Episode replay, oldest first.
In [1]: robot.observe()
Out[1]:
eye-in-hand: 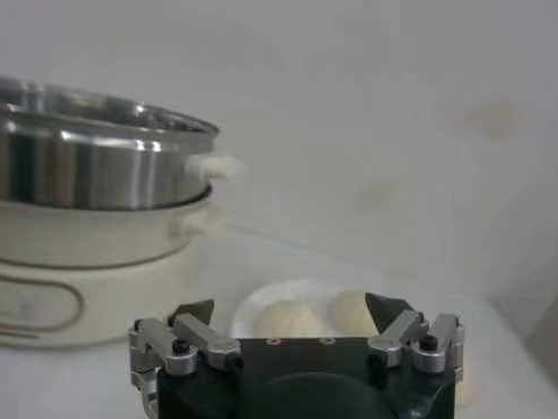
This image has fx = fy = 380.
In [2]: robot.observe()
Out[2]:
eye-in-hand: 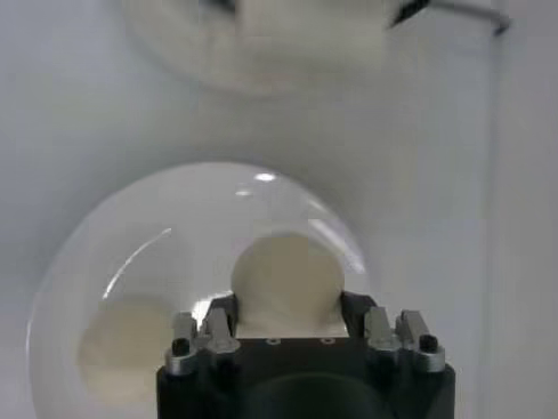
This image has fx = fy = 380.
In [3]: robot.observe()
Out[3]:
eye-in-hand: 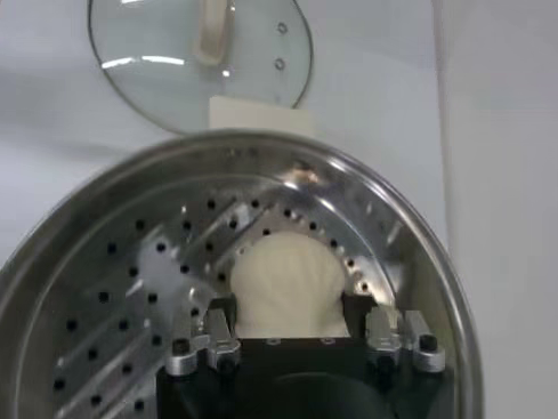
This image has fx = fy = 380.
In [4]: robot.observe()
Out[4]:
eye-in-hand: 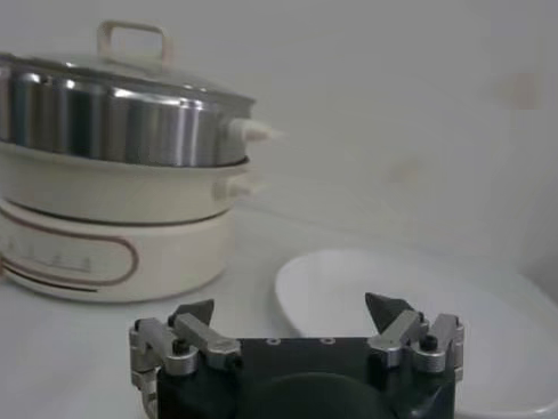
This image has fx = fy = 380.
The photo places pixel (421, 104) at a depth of 26.8 inches.
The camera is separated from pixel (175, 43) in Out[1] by 27.6 inches.
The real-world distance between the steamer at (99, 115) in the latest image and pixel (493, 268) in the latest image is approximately 27.4 inches.
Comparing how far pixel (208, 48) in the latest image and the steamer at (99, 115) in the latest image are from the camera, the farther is pixel (208, 48) in the latest image.
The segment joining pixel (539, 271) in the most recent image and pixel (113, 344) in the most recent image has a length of 29.2 inches.
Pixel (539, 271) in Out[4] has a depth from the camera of 27.8 inches.
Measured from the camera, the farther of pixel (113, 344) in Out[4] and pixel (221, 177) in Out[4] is pixel (221, 177) in Out[4].
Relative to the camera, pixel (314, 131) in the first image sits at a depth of 26.6 inches.
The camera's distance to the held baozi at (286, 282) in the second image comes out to 8.9 inches.
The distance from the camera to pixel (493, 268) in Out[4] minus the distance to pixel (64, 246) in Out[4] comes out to 13.9 inches.
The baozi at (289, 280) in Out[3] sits 8.9 inches from the camera.
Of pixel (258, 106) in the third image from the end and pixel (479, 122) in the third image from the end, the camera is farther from pixel (479, 122) in the third image from the end.
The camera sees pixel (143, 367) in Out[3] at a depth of 9.8 inches.
